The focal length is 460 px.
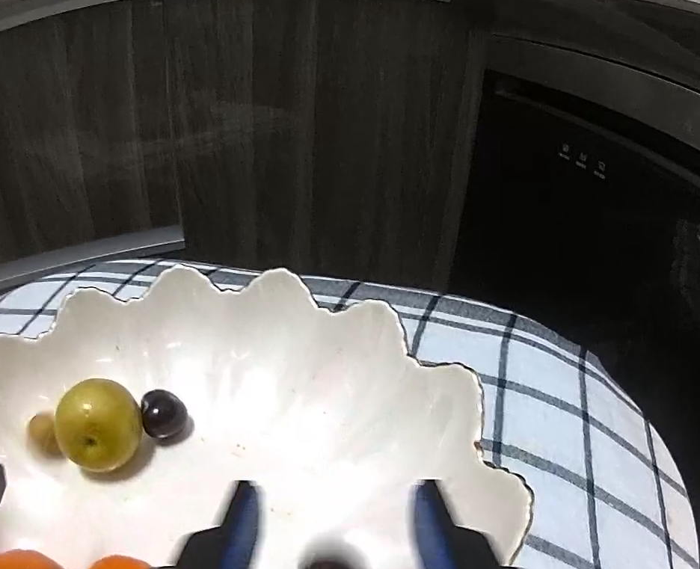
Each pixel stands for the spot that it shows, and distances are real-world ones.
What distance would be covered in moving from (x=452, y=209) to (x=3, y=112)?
64.7 centimetres

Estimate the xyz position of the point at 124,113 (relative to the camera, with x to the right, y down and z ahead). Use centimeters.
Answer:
(-26.5, -21.8, 48.4)

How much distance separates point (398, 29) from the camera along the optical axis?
0.545 metres

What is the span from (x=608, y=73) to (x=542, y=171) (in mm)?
156

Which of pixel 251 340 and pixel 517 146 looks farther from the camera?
pixel 517 146

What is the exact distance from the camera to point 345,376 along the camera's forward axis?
237mm

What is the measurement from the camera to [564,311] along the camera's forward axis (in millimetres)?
511

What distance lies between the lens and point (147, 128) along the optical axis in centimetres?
50.5

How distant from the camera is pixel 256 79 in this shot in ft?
1.717

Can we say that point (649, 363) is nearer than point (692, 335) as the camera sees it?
No

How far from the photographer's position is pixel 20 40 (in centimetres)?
37.9

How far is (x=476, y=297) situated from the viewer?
2.229 feet

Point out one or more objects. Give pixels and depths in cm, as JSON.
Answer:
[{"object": "small brown fruit", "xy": [41, 431], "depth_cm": 20.4}, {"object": "white scalloped bowl", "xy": [329, 332], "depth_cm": 24.7}, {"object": "green pear-like fruit", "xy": [98, 423], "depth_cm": 19.1}, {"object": "small dark fruit", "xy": [164, 415], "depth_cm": 22.3}]

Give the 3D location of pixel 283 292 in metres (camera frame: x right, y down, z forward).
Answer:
(-0.037, 0.004, 0.259)

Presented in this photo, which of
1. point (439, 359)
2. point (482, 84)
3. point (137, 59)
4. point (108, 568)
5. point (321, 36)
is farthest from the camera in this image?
point (482, 84)

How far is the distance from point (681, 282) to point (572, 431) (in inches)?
8.51

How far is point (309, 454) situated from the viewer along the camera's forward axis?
22.7cm

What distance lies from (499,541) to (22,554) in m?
0.191
